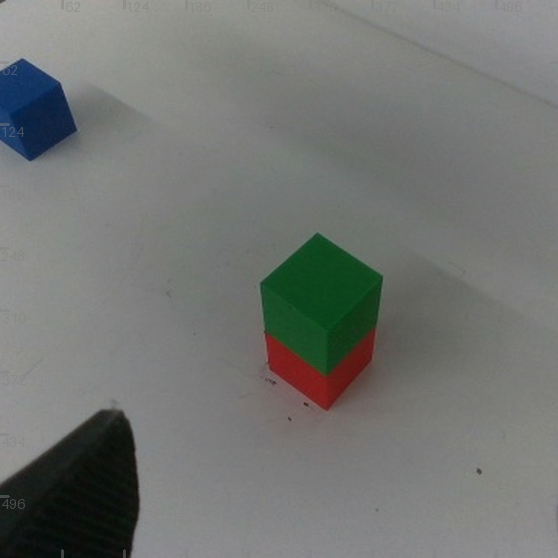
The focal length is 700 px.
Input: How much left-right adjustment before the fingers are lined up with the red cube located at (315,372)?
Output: left by 3 mm
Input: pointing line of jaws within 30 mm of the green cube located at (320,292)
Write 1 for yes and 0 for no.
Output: 0
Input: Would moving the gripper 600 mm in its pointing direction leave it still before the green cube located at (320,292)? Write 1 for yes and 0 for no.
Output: 0
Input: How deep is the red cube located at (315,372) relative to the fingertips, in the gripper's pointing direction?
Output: 280 mm
